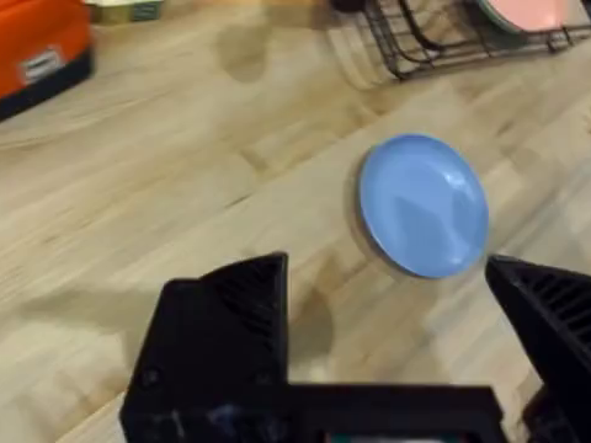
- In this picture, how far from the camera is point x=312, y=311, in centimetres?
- 46.6 cm
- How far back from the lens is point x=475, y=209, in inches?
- 22.1 in
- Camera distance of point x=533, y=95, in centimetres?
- 68.1 cm
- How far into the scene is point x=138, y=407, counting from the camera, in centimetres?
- 11.6 cm
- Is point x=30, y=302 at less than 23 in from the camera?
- yes
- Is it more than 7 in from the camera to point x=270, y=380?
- no
